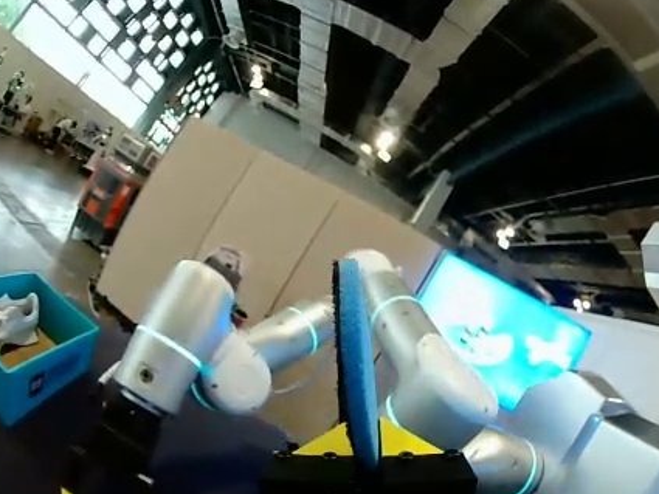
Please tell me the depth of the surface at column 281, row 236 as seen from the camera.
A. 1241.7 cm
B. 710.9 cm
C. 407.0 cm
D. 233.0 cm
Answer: D. 233.0 cm
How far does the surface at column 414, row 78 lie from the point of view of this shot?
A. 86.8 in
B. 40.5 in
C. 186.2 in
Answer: C. 186.2 in
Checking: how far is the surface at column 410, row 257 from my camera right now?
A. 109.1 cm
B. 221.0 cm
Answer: B. 221.0 cm
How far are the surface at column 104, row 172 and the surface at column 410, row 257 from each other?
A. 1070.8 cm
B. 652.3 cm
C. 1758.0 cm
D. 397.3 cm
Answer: D. 397.3 cm
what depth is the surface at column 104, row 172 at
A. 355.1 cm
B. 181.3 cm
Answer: A. 355.1 cm
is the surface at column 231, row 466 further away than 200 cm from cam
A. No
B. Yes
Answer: A. No
